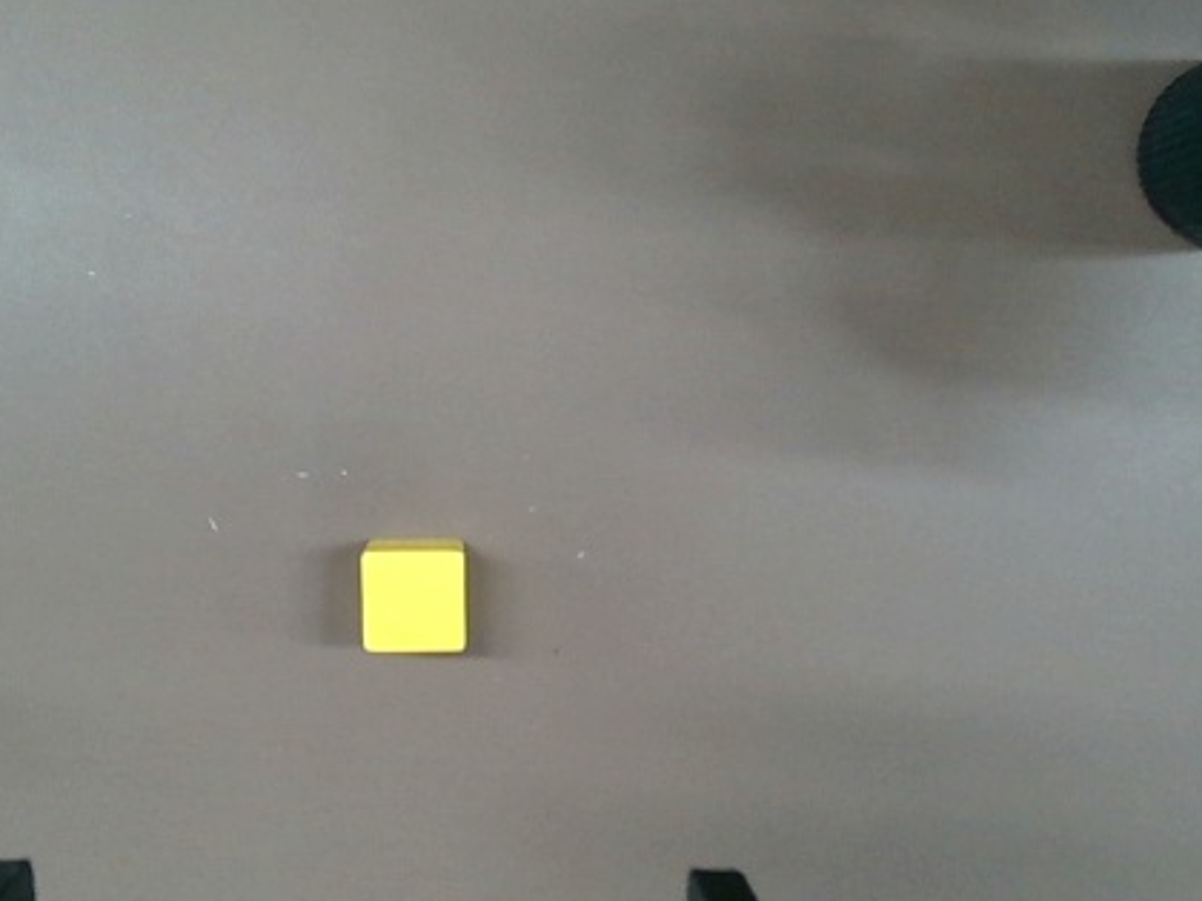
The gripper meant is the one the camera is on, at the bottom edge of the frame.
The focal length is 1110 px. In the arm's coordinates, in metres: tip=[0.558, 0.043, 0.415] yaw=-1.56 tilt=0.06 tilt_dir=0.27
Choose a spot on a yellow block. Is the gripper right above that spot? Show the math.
Yellow block: at (416, 602)
Going straight down, the gripper lands at: (428, 574)
Offset right in the picture ≈ -0.006 m
Offset up in the picture ≈ -0.013 m
Picture right, in the arm's axes = (cos(yaw), sin(yaw)) = (cos(-1.56), sin(-1.56)) = (0.011, -1.000)
Picture up, in the arm's axes = (-sin(yaw), cos(yaw)) = (1.000, 0.011)
Move = offset right · picture right + offset up · picture up = -0.006 · (0.011, -1.000) + (-0.013) · (1.000, 0.011) = (-0.013, 0.006) m
Goal = tip + move = (0.558, 0.043) + (-0.013, 0.006) = (0.545, 0.049) m
Length of the move = √((-0.013)² + 0.006²) = 0.014 m
Lined up (within 0.02 m)? 0.014 < 0.02, so yes
